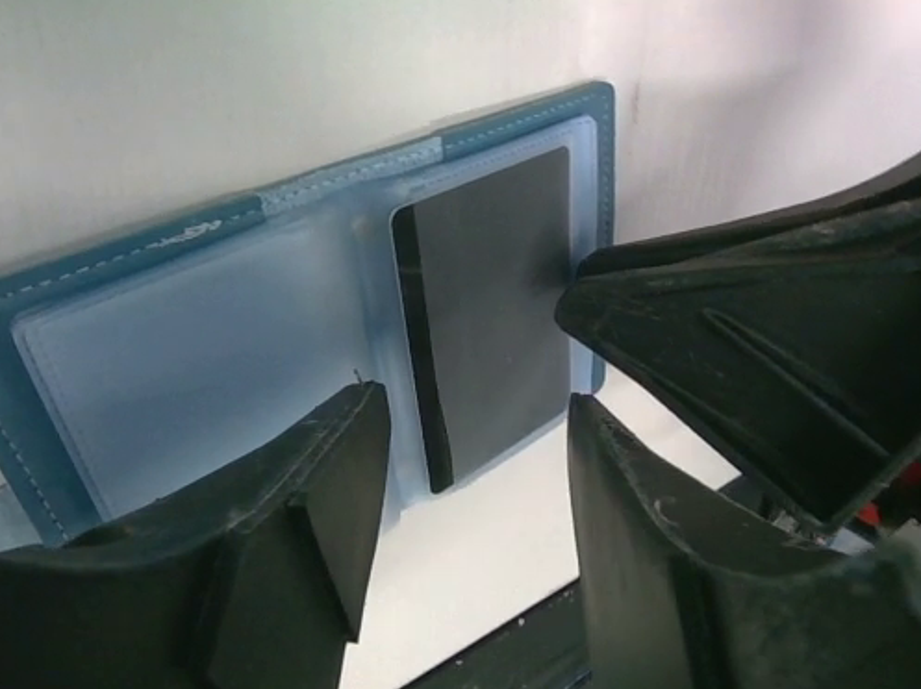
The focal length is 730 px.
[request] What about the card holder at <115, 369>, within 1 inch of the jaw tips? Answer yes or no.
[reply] no
